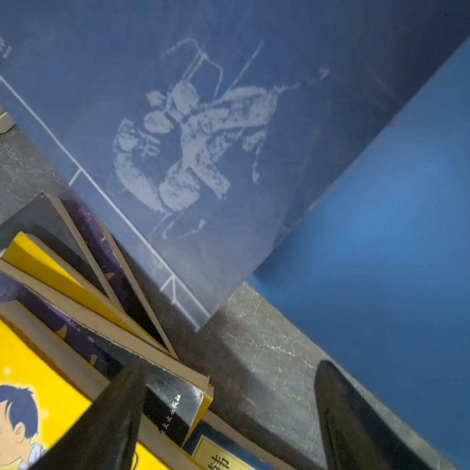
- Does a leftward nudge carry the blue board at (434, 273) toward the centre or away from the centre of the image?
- Toward the centre.
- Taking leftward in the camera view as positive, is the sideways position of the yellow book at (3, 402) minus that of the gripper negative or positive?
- Positive.
